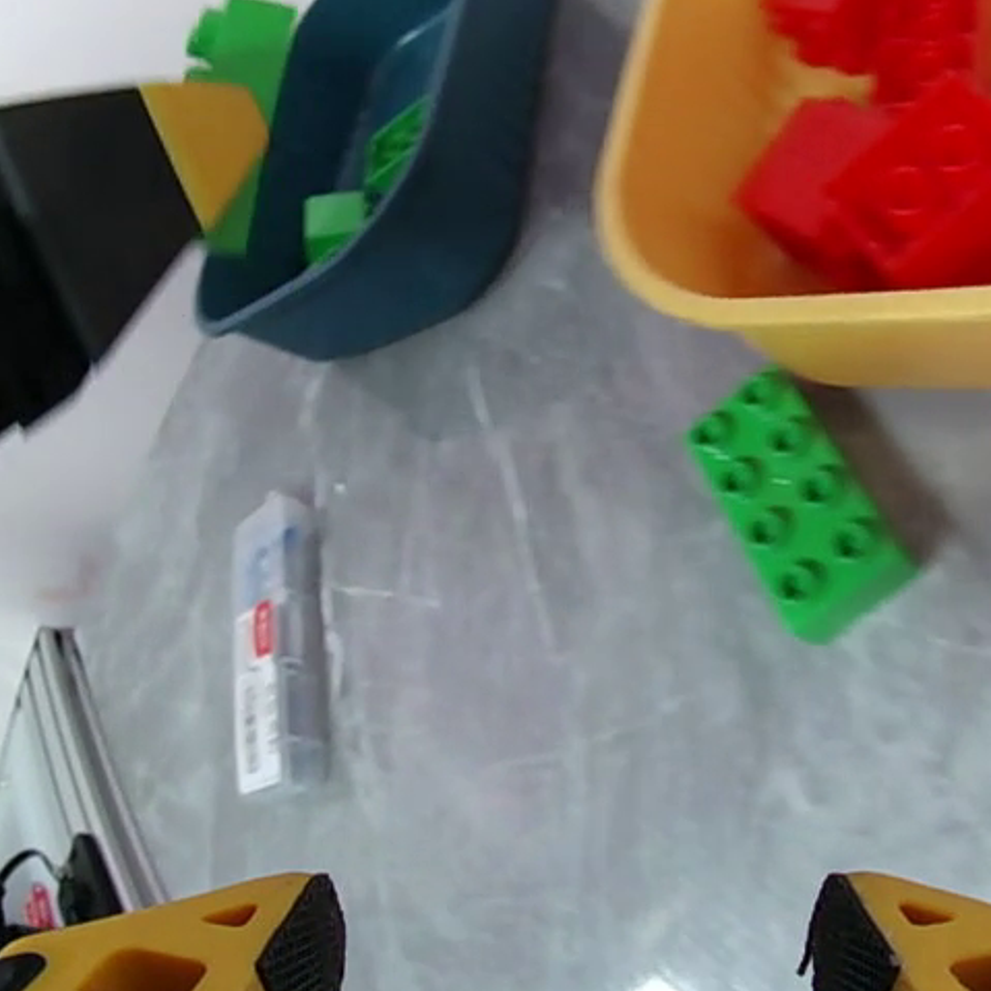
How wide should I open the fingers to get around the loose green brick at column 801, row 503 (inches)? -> 1.2 in
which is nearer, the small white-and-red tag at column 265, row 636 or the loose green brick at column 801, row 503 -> the loose green brick
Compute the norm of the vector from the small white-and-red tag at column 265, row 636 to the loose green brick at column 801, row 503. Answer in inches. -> 8.8 in
